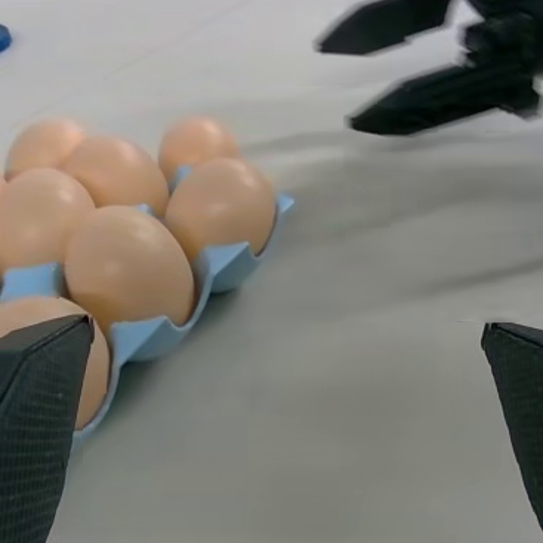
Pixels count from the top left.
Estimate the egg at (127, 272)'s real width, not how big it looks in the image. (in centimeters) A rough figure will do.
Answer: Just about 4cm.
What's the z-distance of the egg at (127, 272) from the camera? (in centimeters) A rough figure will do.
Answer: It's 18cm away.
